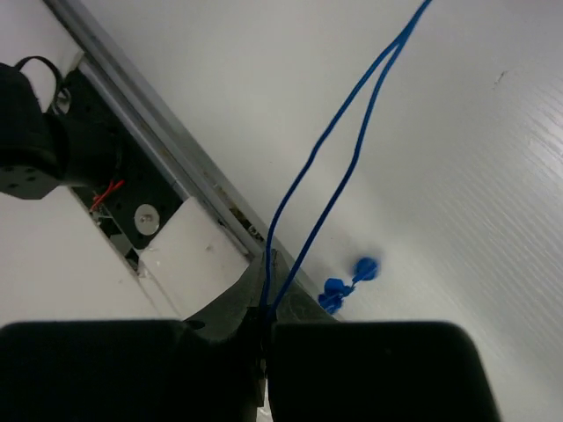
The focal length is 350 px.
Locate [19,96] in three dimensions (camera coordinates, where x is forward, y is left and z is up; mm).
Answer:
(243, 186, 83)

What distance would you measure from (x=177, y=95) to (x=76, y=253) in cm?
21.2

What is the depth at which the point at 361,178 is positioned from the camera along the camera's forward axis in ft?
0.841

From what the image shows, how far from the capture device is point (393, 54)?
0.240m

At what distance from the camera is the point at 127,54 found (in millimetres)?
343

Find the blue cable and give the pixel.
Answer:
(356, 158)

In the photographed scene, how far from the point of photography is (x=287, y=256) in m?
0.282

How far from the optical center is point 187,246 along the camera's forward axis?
31.6cm

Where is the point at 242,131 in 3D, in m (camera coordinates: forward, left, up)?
(0.295, 0.035, 0.070)

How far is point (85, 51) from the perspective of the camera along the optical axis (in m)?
0.365

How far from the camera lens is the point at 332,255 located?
26.7cm

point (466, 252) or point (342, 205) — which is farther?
point (342, 205)

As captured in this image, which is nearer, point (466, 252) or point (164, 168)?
point (466, 252)

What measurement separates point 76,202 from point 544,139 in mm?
426

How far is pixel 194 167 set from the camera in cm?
31.5

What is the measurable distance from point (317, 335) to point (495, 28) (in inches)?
10.27

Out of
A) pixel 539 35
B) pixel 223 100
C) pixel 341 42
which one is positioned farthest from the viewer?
pixel 223 100

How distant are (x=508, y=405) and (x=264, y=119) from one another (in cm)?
26.7
